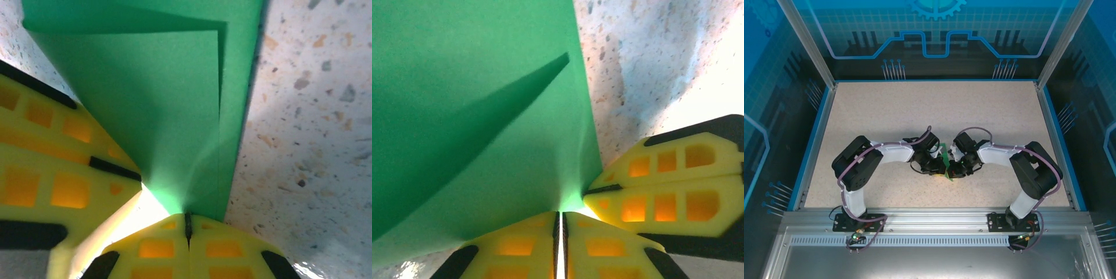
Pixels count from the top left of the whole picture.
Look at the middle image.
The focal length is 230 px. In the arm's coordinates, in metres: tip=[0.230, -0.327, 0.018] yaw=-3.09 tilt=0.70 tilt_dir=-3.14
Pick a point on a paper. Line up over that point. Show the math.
Paper: pixel (477, 104)
Where the gripper would land: (551, 213)
Offset right in the picture ~ -0.023 m
Offset up in the picture ~ 0.055 m
Picture right, in the arm's axes = (cos(yaw), sin(yaw)) = (cos(-3.09), sin(-3.09)) = (-0.999, -0.052)
Picture up, in the arm's axes = (-sin(yaw), cos(yaw)) = (0.052, -0.999)
Move = offset right * picture right + offset up * picture up = -0.023 * (-0.999, -0.052) + 0.055 * (0.052, -0.999) = (0.026, -0.054) m
Target = tip + move = (0.230, -0.327) + (0.026, -0.054) = (0.256, -0.381) m
Distance to move = sqrt(0.026**2 + (-0.054)**2) = 0.060 m
Lined up before the move (within 0.02 m)? 0.060 >= 0.02, so no
